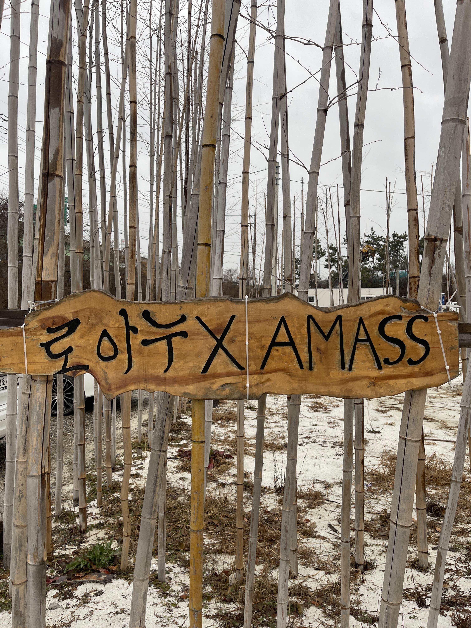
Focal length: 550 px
* **the white zip tie at (247,347) or the bamboo pole at (160,419) farther away:** bamboo pole
* **Euclidean distance the spot at (120,327) to the white zip tie at (247,347) (m):** 0.35
* **distance camera to the letter x (m):** 1.46
* **further back: the spot at (151,369) or the patch of weeds at (93,558):** patch of weeds at (93,558)
* **range to the spot at (451,130) (m):** 1.35
* **the spot at (120,327) distance from lens (m):** 1.49
